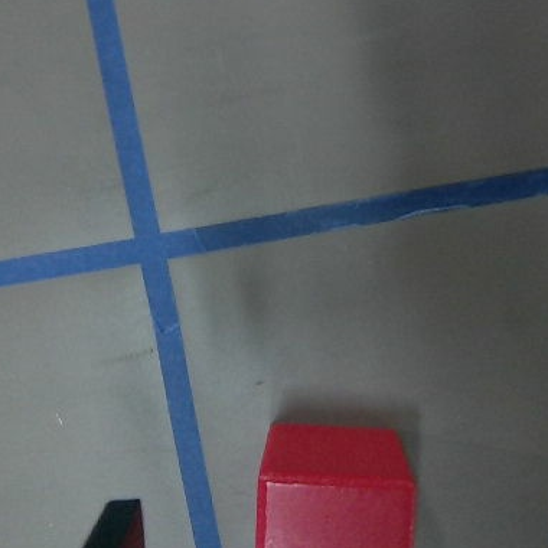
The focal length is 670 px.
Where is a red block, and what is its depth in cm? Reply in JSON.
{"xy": [336, 485], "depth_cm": 20.8}
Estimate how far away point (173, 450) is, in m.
0.257
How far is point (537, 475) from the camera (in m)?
0.253
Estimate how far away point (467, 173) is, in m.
0.241
